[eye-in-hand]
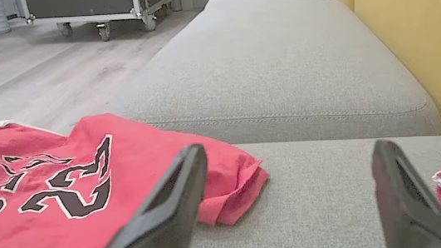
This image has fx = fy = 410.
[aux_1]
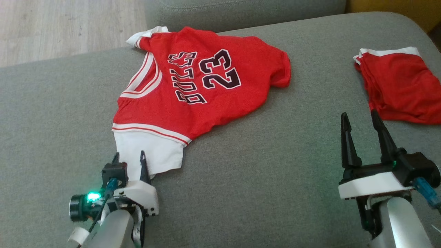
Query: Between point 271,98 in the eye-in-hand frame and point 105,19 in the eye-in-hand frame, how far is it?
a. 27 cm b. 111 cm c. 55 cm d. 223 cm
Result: d.
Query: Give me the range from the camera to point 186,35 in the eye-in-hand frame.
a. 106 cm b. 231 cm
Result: a.
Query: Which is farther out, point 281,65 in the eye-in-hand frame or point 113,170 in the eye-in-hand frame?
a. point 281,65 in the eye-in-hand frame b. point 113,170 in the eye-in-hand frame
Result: a.
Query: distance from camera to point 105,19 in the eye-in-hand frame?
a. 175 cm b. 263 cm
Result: b.
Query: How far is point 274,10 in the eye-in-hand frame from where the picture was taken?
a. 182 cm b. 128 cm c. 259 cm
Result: b.
